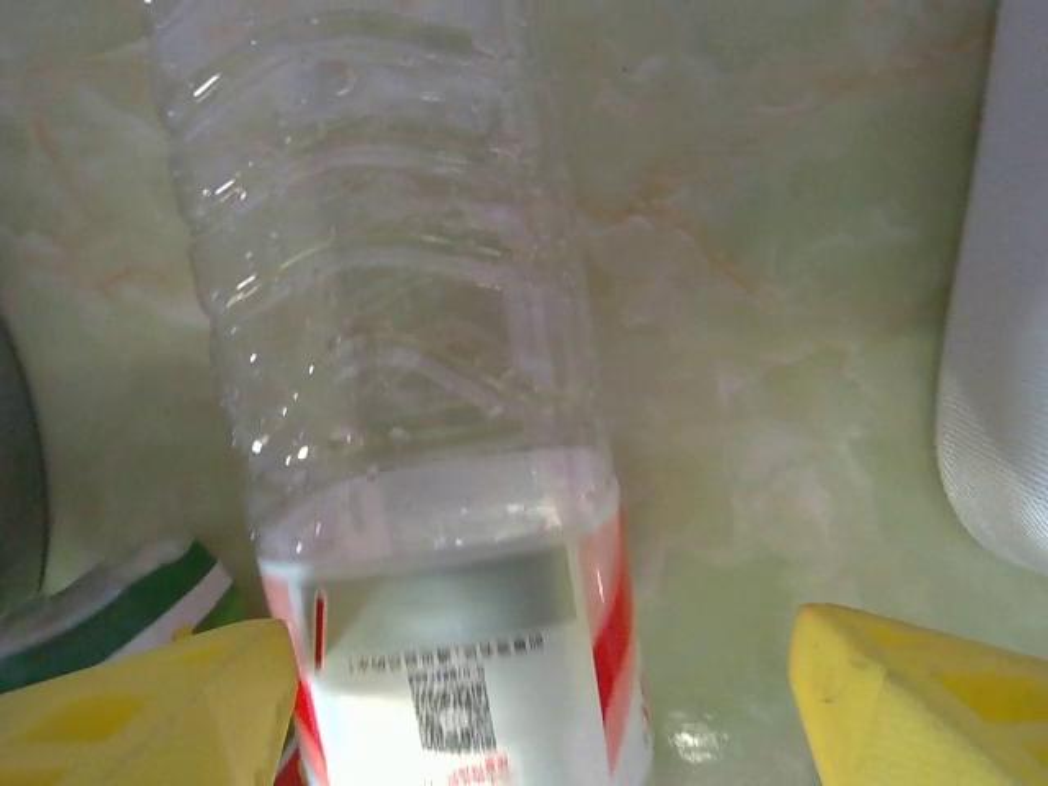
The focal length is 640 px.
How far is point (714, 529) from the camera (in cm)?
15.1
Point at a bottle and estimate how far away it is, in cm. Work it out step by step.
Location: (369, 171)
Opposite edges: (232, 419), (594, 360)
Apparent span = sqrt((594 - 232)^2 + (419 - 360)^2) = 367 px
Real span: about 8.7 cm
Depth = focal length * real span / apparent span = 640 * 8.7 / 367 = 15.2 cm
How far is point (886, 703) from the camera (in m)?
0.069
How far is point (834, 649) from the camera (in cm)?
8.0
